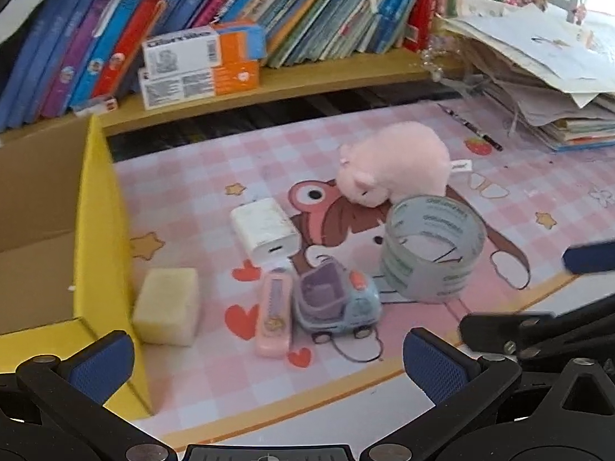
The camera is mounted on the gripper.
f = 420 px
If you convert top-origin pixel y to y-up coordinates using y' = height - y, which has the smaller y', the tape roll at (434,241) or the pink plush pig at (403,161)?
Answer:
The tape roll
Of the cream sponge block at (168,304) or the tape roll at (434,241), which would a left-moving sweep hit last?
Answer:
The cream sponge block
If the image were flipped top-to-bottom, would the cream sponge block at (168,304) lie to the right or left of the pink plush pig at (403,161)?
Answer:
Left
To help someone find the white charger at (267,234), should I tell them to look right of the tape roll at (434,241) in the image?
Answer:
No
